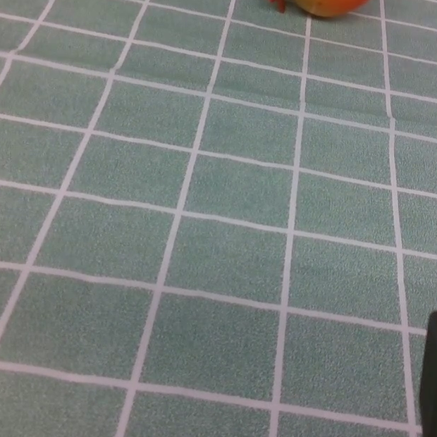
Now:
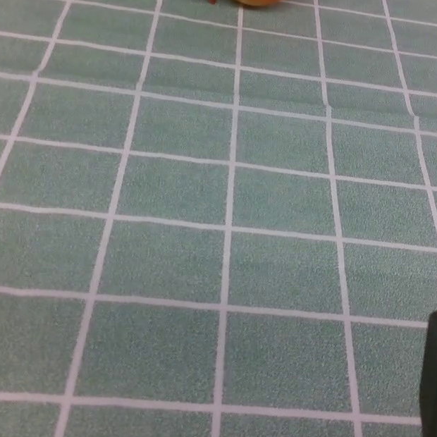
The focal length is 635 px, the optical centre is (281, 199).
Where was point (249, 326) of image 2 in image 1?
[308, 329]
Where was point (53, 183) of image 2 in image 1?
[126, 177]
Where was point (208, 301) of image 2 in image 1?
[269, 301]
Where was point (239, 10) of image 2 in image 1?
[307, 20]
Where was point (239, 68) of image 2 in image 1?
[305, 76]
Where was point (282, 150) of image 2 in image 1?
[346, 159]
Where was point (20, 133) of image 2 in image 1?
[97, 127]
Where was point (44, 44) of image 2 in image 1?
[121, 44]
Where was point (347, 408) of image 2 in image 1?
[403, 418]
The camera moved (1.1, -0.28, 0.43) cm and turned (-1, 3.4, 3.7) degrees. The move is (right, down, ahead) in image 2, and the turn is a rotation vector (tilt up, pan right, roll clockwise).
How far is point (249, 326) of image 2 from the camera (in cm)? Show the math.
Match in image 1: (308, 329)
Lens distortion: small
Corrected for the turn = (308, 329) rotated by (1, -3.4, -3.7) degrees = (278, 317)
Disparity in x = 278 - 249 = 29 px
Pixels from centre = 278 - 281 = -3 px
Depth = (focal length * move right - pixels from centre * move ahead) / disparity = (635 * 1.1 - (-3) * 0.43) / 29 = (698.5 - (-1.29)) / 29 = 699.79 / 29 = 24.1 cm
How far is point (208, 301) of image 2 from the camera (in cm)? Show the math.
Match in image 1: (269, 301)
Lens distortion: small
Corrected for the turn = (269, 301) rotated by (1, -3.4, -3.7) degrees = (238, 292)
Disparity in x = 238 - 208 = 30 px
Pixels from centre = 238 - 281 = -43 px
Depth = (focal length * move right - pixels from centre * move ahead) / disparity = (635 * 1.1 - (-43) * 0.43) / 30 = (698.5 - (-18.49)) / 30 = 716.99 / 30 = 23.9 cm
